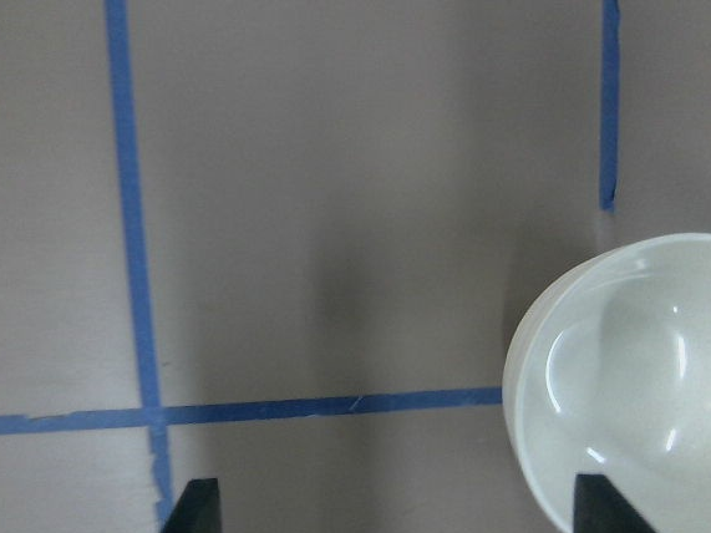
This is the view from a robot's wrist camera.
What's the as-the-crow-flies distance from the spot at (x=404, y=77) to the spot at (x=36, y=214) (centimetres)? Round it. 19 cm.
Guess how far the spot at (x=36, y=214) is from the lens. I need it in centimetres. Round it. 28 cm.
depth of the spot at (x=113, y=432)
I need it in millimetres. 293 mm.
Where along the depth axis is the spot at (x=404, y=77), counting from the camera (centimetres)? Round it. 29 cm.
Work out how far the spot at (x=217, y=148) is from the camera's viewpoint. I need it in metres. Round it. 0.29 m.
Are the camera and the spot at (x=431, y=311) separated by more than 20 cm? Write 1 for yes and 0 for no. 1
